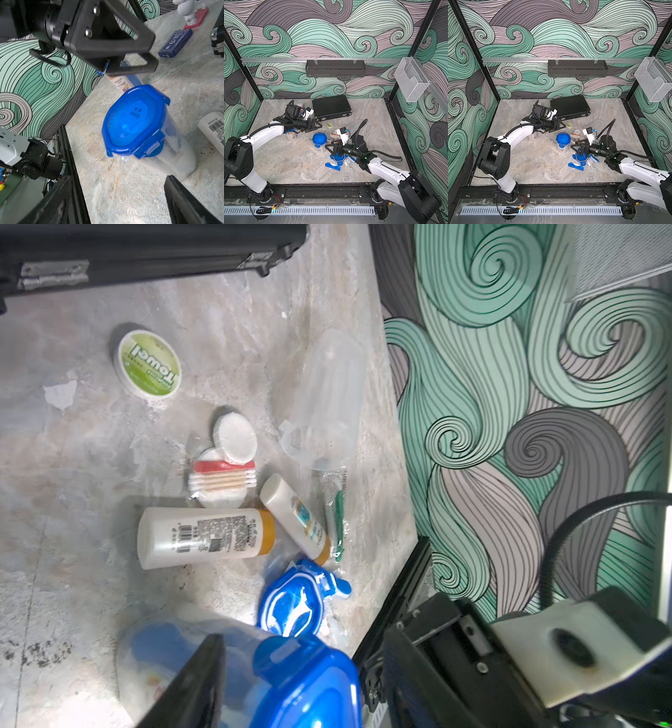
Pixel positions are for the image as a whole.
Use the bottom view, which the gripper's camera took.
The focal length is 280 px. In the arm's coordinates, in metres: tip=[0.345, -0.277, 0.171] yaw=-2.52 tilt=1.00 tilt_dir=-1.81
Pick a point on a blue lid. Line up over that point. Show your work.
Blue lid: at (289, 608)
Where the gripper would land: (129, 576)
Gap right in the image ≈ 0.162 m
Gap up in the image ≈ -0.057 m
Image right, in the arm's axes = (cos(yaw), sin(yaw)) = (cos(-2.52), sin(-2.52)) = (-0.813, -0.582)
Image up, in the arm's axes = (-sin(yaw), cos(yaw)) = (0.582, -0.813)
Move = gap right * image right + gap up * image up = 0.162 * (-0.813, -0.582) + (-0.057) * (0.582, -0.813) = (-0.165, -0.048) m
Goal = tip + move = (0.345, -0.277) + (-0.165, -0.048) = (0.180, -0.325) m
Distance to move = sqrt((-0.165)^2 + (-0.048)^2) = 0.172 m
Already lined up (within 0.02 m)? 0.172 >= 0.02, so no
